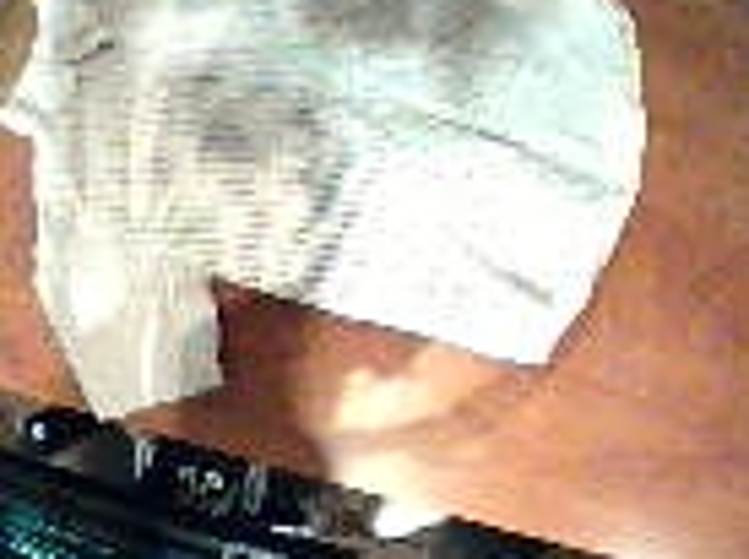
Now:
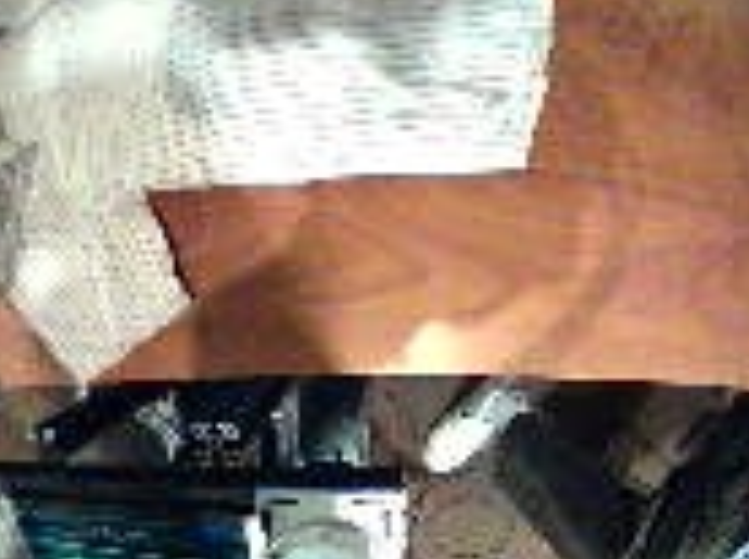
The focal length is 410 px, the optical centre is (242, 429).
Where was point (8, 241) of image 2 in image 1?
[62, 267]
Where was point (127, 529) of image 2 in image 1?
[93, 539]
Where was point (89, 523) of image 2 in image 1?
[55, 522]
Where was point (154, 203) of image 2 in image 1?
[216, 289]
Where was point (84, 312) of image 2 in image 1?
[122, 357]
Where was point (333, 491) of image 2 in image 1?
out of view
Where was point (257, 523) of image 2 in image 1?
out of view
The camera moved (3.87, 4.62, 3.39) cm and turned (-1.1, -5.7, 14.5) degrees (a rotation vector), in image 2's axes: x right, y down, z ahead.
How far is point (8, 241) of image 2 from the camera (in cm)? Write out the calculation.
Match in image 1: (62, 267)
Lens distortion: too large to triangulate
Depth by eye ≈ 26.2 cm
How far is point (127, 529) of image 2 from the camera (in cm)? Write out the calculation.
Match in image 1: (93, 539)
Lens distortion: small
Corrected for the turn = (93, 539) rotated by (1.1, 5.7, -14.5) degrees = (168, 555)
Parallax in x = 168 - 127 = 41 px
Pixels from centre = 168 - 242 = -74 px
Depth = (focal length · move right - pixels from centre · move ahead) / parallax = (410 · 3.87 - (-74) · 3.39) / 41 = (1586.7 - (-250.86)) / 41 = 1837.56 / 41 = 44.8 cm
